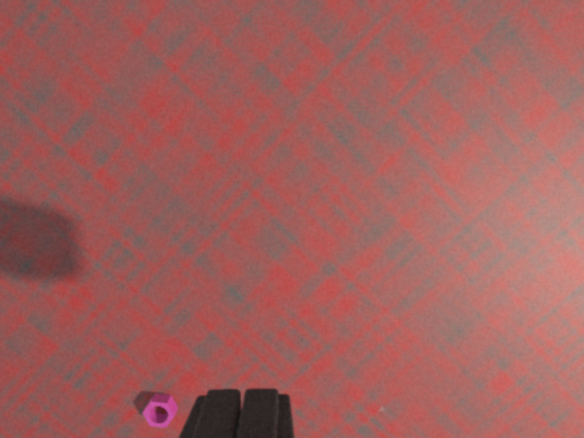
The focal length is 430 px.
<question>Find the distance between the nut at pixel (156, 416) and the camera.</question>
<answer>153 mm</answer>
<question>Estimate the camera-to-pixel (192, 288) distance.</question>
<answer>145 mm</answer>
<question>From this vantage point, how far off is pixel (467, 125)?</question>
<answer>134 mm</answer>
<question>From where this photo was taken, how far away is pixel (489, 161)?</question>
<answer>136 mm</answer>
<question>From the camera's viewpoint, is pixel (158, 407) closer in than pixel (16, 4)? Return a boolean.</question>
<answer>False</answer>
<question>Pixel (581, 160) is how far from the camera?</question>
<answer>135 mm</answer>
